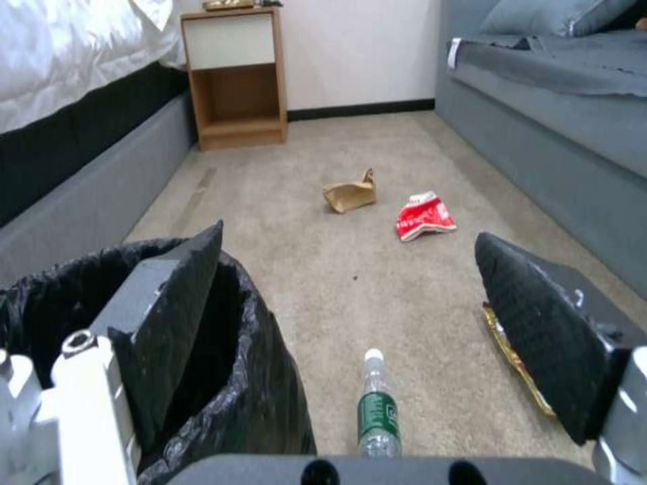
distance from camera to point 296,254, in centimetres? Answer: 86.4 cm
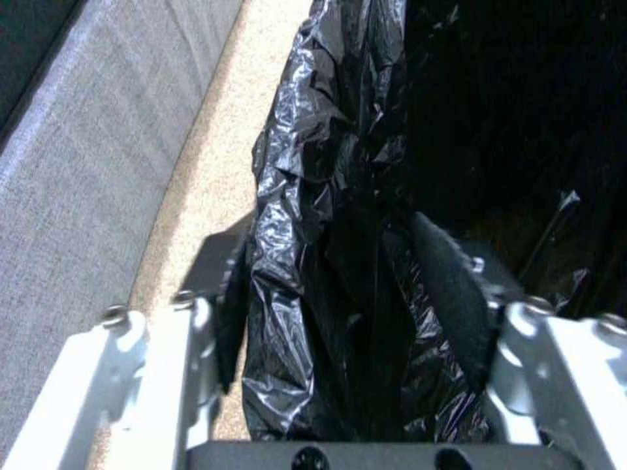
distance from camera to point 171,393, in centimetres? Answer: 6.4 cm
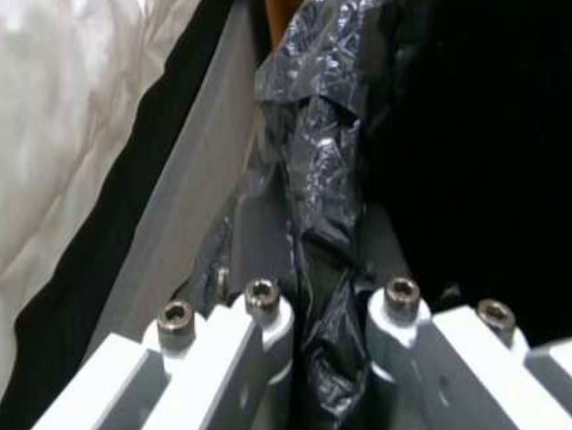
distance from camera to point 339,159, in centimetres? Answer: 10.2 cm
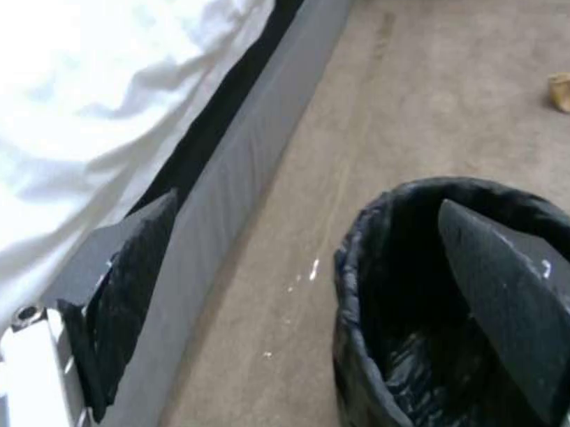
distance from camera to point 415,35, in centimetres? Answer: 115.5 cm
